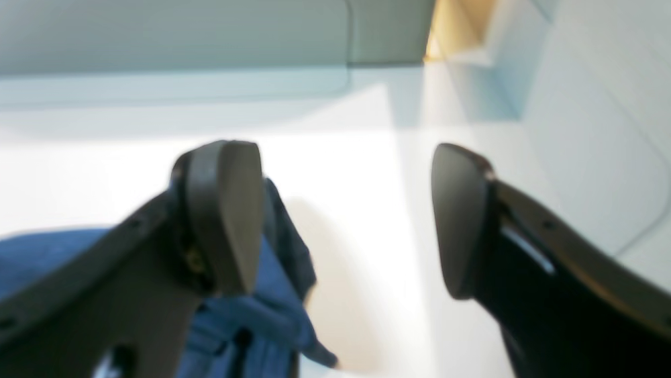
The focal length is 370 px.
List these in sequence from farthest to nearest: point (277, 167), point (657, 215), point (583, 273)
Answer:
point (277, 167), point (657, 215), point (583, 273)

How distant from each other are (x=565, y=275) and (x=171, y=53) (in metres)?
0.52

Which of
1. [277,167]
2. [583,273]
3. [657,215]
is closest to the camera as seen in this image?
[583,273]

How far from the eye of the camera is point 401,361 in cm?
26.0

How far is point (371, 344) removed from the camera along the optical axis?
268mm

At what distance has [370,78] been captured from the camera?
0.51 meters

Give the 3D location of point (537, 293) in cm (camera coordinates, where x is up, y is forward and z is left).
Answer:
(-2.0, 6.9, -3.9)

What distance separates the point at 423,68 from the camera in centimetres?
52.6

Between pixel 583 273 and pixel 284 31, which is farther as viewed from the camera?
pixel 284 31

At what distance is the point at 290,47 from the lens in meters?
0.49

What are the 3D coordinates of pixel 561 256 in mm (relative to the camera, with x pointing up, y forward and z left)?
(-12, 64, -40)

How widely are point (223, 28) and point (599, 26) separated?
0.39m

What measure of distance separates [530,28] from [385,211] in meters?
0.26

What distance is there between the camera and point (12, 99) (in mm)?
466

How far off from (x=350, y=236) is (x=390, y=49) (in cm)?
29.3

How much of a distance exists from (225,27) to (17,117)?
10.50 inches

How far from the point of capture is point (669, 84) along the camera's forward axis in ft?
0.77

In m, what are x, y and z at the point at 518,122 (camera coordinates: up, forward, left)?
(0.079, 0.431, -0.217)

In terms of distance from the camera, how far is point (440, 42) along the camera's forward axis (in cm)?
56.9

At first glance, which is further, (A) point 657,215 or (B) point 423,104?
(B) point 423,104

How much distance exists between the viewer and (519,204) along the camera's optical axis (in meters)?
0.08

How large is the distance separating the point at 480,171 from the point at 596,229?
0.29 m
